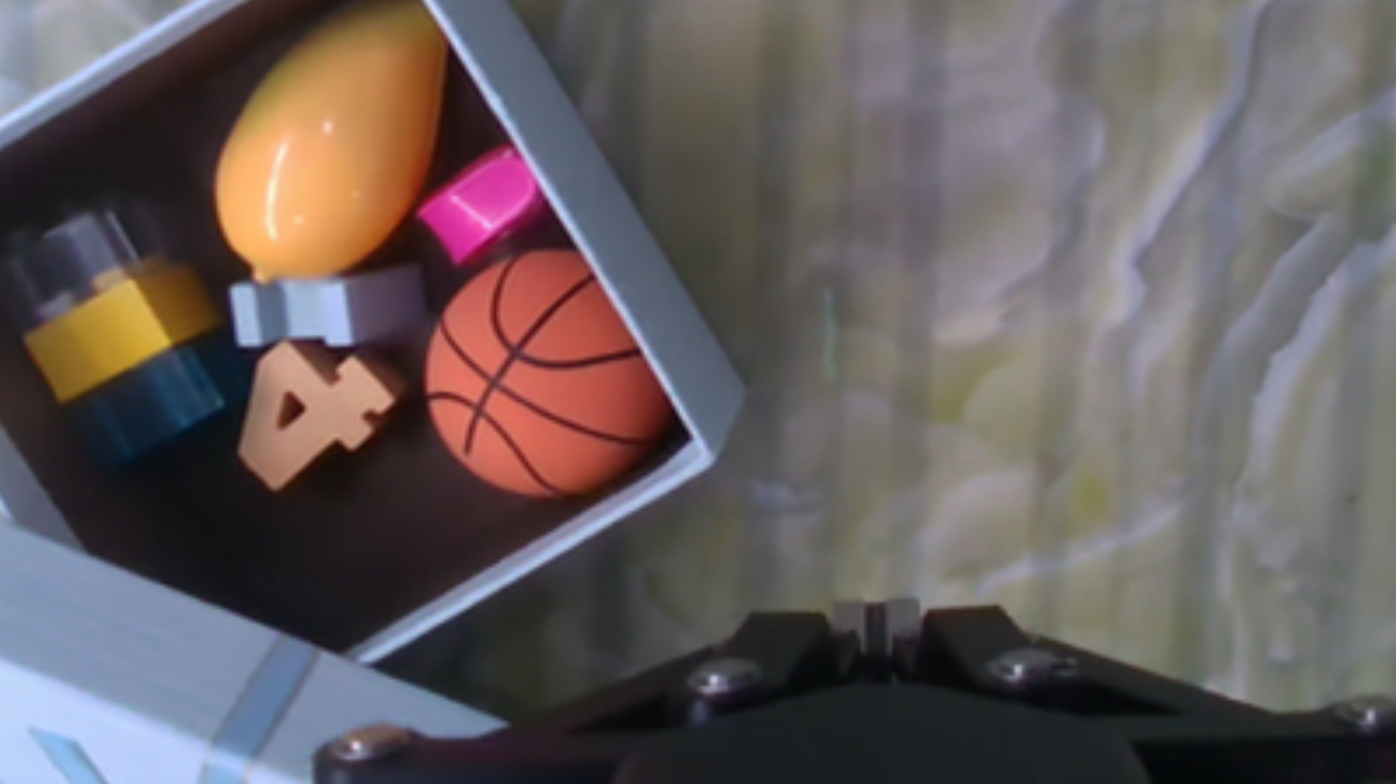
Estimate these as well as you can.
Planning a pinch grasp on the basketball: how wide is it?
2.0 in
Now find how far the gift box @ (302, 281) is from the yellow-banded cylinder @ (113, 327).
1.8 in
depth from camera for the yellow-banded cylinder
15.3 in
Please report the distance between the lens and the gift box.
15.6 in
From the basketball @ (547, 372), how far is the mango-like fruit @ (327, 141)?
3.2 in
